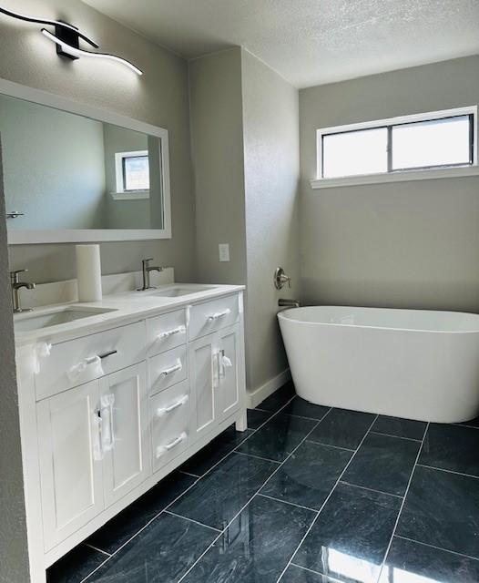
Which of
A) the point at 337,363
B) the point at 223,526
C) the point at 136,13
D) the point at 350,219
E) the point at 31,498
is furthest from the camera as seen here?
the point at 350,219

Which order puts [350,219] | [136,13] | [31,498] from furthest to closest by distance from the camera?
[350,219] > [136,13] > [31,498]

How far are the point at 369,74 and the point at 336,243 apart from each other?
1275 mm

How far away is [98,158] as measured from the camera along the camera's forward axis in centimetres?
244

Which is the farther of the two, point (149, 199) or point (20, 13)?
point (149, 199)

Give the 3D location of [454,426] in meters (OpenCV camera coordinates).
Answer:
(1.27, 0.80, 2.78)

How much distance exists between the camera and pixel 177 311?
213 cm

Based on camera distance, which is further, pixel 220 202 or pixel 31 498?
pixel 220 202

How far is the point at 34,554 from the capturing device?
1.47 m

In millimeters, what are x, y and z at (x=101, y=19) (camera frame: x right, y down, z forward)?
(-707, -1394, 2414)

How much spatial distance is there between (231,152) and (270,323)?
1211 millimetres

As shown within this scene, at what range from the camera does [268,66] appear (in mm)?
3244

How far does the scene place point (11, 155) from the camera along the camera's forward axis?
2.02 meters

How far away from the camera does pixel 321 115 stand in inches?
147

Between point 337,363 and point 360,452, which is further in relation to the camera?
point 337,363

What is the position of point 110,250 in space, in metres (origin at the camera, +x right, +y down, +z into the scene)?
(-0.69, -0.22, 2.54)

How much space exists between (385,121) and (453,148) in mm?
536

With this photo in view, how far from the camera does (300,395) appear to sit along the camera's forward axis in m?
3.31

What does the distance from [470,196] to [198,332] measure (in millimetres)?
2257

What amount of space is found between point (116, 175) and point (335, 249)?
1.93 metres

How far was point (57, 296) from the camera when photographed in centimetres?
220

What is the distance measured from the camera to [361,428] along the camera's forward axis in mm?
2787

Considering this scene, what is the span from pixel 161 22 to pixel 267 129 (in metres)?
1.01
